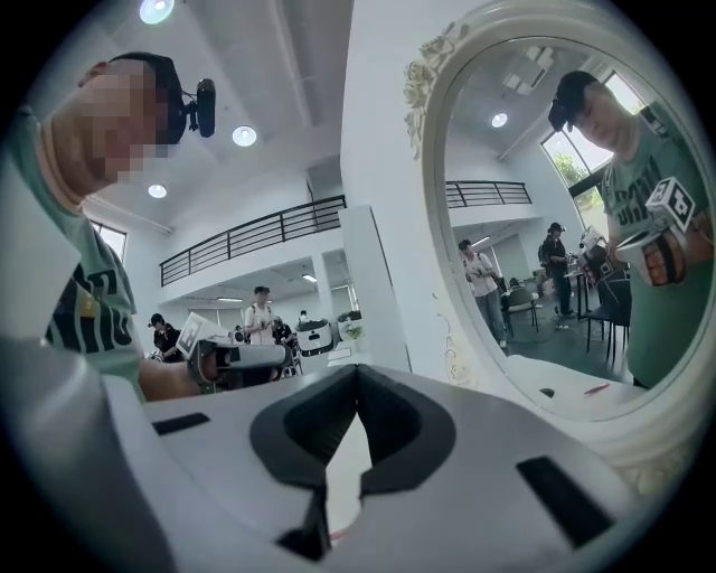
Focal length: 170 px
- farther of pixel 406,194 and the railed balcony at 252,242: The railed balcony at 252,242
